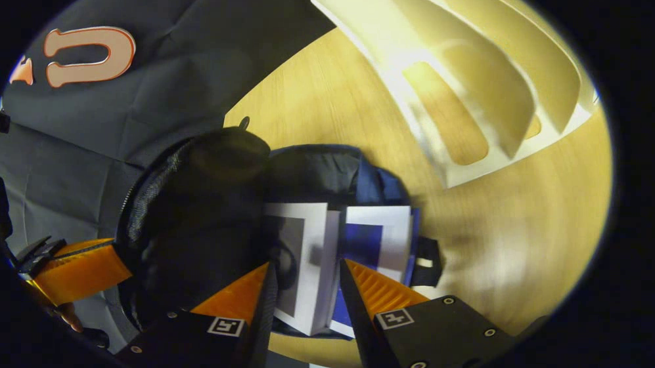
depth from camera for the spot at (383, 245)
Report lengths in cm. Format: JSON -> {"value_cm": 17.2}
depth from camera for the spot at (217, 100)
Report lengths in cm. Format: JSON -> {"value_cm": 54.9}
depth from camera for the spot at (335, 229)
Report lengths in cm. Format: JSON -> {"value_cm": 19.6}
